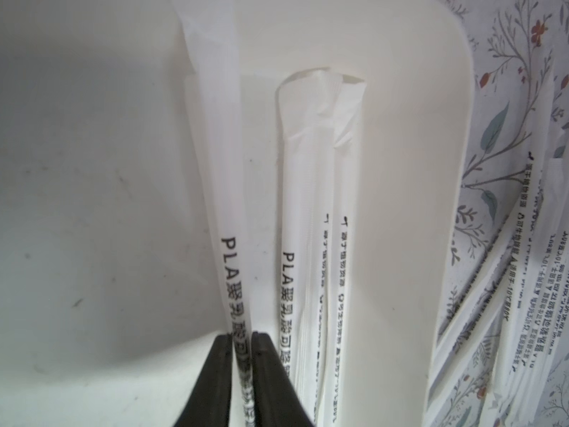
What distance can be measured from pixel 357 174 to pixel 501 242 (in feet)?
0.39

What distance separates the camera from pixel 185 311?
0.286 feet

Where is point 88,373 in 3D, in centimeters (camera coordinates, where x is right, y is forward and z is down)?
(-6.8, 7.4, 5.2)

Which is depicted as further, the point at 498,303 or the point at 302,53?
the point at 498,303

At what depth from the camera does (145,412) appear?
86 millimetres

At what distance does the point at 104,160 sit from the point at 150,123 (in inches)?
0.72

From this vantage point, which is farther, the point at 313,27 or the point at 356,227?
the point at 356,227

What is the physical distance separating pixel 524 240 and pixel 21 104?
263mm

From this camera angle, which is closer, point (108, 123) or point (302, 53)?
point (108, 123)

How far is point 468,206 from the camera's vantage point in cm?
15.2

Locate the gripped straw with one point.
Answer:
[219, 147]

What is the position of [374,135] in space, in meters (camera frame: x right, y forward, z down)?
(0.039, 0.113, -0.032)

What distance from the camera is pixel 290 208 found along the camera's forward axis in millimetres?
101

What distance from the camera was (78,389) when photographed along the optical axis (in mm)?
73

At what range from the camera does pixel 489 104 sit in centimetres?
14.3

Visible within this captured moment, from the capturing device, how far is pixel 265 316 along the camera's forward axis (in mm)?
107

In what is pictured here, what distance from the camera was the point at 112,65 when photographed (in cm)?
6.6

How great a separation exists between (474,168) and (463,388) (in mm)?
155
